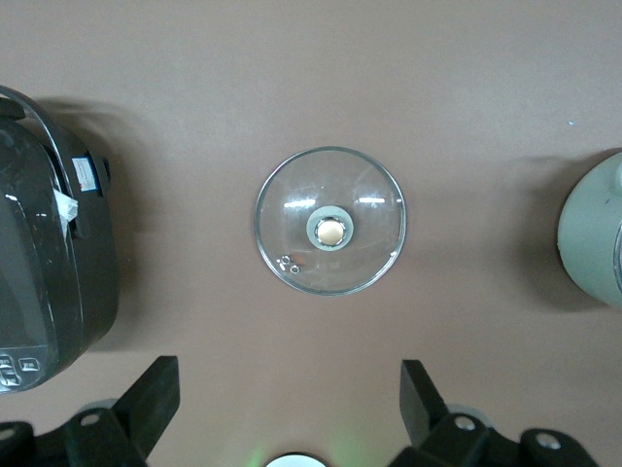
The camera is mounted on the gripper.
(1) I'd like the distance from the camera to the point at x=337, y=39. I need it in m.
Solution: Looks like 0.544 m.
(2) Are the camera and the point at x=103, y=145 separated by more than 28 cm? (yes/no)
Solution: Yes
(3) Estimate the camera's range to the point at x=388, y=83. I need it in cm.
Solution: I'd estimate 55.6 cm.
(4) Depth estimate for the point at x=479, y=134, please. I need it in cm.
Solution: Around 57.1 cm.
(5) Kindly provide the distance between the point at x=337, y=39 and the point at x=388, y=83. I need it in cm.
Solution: Just about 9.7 cm.
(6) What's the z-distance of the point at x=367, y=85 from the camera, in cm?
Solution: About 55.7 cm.
